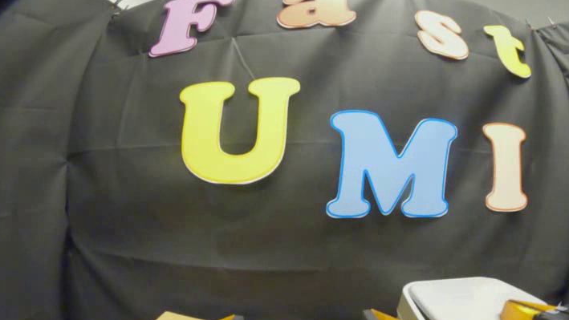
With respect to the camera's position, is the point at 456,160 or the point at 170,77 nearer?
the point at 456,160

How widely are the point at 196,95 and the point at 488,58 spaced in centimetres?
106.2

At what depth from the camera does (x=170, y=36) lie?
0.811m

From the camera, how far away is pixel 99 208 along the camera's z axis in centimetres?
74.5

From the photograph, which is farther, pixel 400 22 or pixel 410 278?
pixel 400 22

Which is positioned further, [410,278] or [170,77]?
[170,77]

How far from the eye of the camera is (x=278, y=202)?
692 millimetres

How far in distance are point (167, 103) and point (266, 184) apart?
0.446 metres

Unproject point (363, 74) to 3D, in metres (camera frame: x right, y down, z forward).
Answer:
(0.229, -0.302, 0.719)

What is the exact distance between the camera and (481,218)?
0.610m

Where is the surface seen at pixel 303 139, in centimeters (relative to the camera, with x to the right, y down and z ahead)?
(5.2, -6.4, 70.8)

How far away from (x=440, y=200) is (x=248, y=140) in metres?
0.586

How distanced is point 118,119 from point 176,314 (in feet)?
2.596

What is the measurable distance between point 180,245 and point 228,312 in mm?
287

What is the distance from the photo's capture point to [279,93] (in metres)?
0.725

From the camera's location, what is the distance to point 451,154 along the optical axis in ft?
2.147

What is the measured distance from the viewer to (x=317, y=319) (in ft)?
2.047

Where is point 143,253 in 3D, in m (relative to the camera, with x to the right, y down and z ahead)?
(-0.479, 0.328, 0.707)

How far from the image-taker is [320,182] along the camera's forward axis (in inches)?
27.01

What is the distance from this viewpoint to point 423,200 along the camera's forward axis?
2.112 ft

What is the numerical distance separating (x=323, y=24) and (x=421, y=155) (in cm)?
58.3
